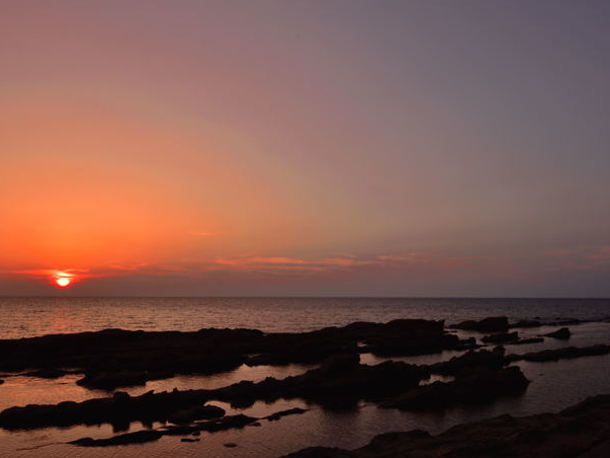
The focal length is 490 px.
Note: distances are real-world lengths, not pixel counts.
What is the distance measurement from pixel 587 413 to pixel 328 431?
34.2 feet

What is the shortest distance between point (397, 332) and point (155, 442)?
4991cm

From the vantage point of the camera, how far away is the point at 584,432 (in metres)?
11.7

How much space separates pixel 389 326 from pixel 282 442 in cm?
5265

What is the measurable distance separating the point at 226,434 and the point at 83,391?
15.7 m

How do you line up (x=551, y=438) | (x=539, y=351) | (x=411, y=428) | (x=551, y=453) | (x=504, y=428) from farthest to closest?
(x=539, y=351) > (x=411, y=428) > (x=504, y=428) > (x=551, y=438) > (x=551, y=453)

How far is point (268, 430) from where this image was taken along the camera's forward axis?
21.1 meters

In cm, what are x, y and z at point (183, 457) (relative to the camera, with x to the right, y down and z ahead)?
(-445, 844, 1754)

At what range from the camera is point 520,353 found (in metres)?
49.6

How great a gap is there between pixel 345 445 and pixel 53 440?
1244 centimetres

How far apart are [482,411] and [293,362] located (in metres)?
25.3

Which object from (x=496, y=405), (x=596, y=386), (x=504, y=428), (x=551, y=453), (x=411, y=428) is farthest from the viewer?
(x=596, y=386)

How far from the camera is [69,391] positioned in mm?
31444

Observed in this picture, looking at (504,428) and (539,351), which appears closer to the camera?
(504,428)

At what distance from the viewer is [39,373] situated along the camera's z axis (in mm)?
38526

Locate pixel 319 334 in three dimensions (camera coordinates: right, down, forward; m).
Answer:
(1.85, 13.93, 62.92)

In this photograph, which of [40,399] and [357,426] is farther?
[40,399]

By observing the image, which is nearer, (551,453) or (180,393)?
(551,453)

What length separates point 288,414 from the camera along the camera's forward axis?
23797 mm

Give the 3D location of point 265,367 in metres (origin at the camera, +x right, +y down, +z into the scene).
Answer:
(-3.49, 12.43, 42.98)

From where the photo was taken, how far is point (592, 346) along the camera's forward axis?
5211 cm

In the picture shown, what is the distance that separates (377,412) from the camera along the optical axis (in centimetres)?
2415

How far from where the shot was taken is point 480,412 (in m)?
23.5
